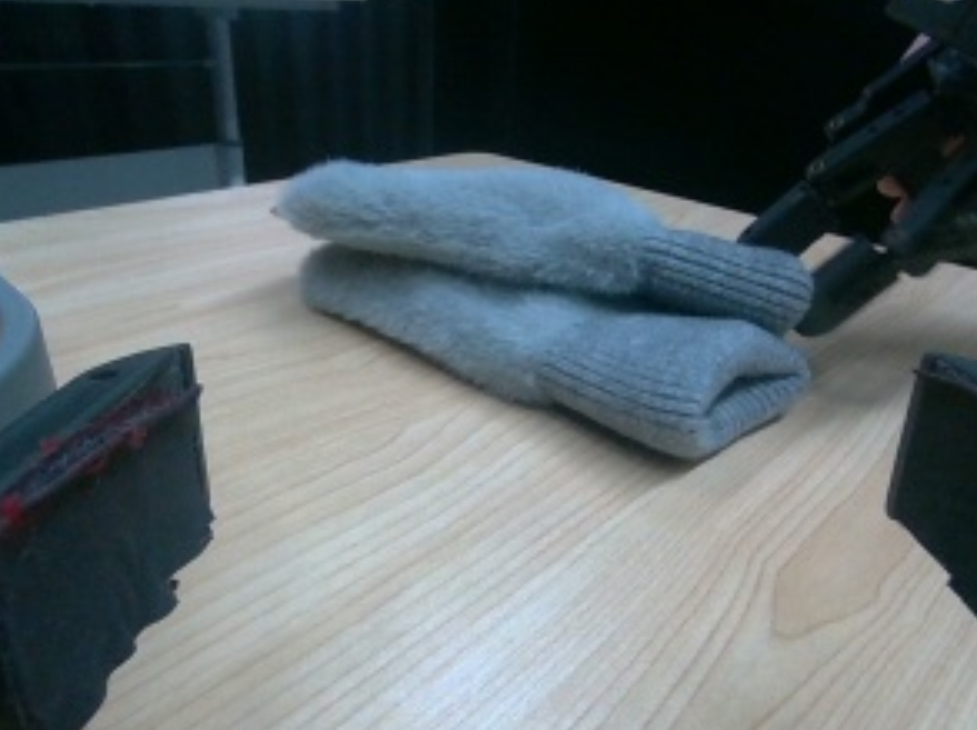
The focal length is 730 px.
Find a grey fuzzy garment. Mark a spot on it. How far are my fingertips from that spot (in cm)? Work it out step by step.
Where the fingertips would meet: pixel (542, 401), depth ≈ 11.4 cm
Grey fuzzy garment: pixel (531, 228), depth ≈ 28.8 cm
Forward = object depth - fingertip depth = 28.8 - 11.4 = 17.4 cm
Right of the fingertips ≈ 1.1 cm
Down from the fingertips ≈ -5.7 cm
Distance = √(forward² + right² + down²) = √(17.4² + 1.1² + (-5.7)²) = 18.3 cm
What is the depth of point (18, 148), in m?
1.529
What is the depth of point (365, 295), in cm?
31.4
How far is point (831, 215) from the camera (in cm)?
29.7
